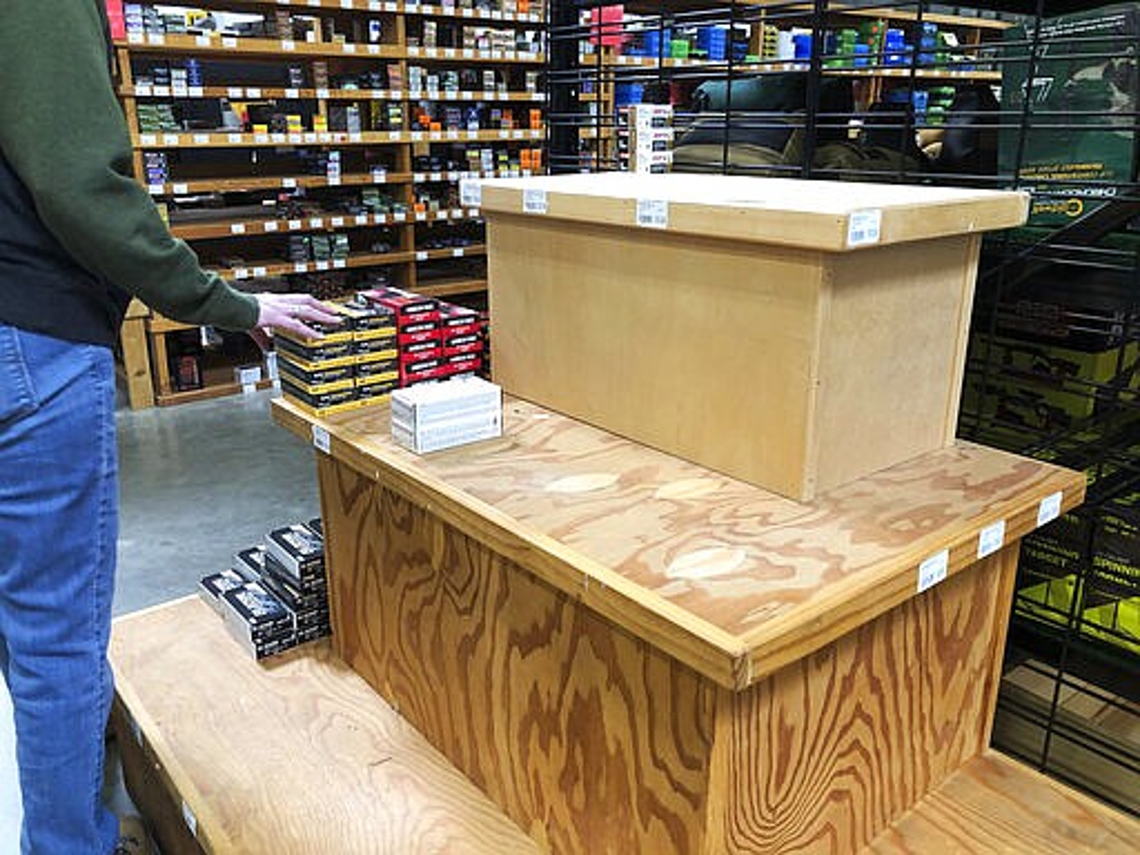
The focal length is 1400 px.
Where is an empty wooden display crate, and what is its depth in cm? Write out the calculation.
Location: (740, 312)
Endpoints: (490, 290), (967, 330)
Size in the image = sqrt((967 - 490)**2 + (330 - 290)**2) = 479 px
True size ~ 64.5 cm
Distance = focal length * true size / size in the image = 1400 * 64.5 / 479 = 188.5 cm
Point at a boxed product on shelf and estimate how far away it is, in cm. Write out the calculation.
Location: (446, 415)
Endpoints: (392, 424), (502, 404)
Size in the image = sqrt((502 - 392)**2 + (424 - 404)**2) = 112 px
True size ~ 16.3 cm
Distance = focal length * true size / size in the image = 1400 * 16.3 / 112 = 203.8 cm
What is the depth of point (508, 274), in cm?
221.1
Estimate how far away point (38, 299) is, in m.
1.765
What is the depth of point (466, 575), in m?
1.977
